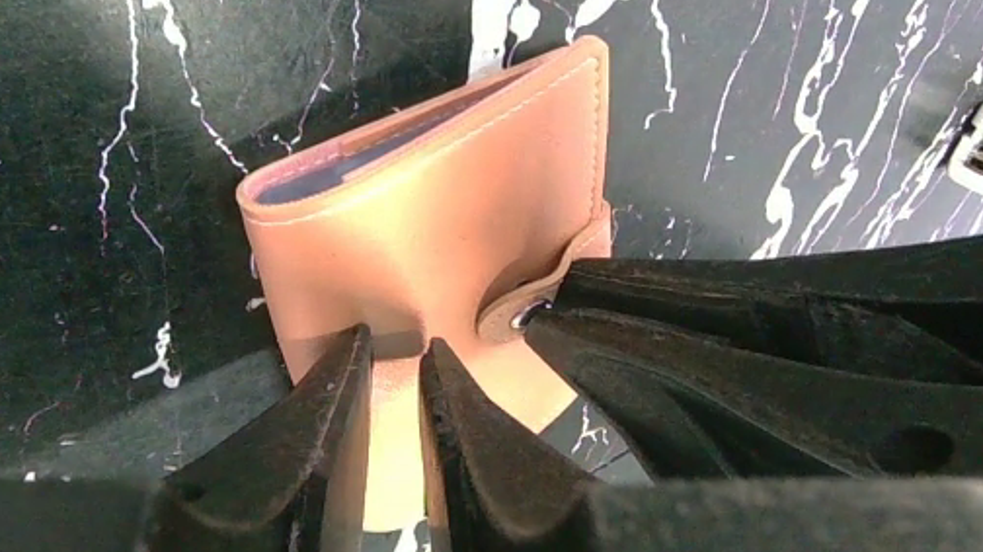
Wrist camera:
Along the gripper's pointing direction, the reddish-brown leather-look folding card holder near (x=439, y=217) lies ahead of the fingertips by 1 centimetre.
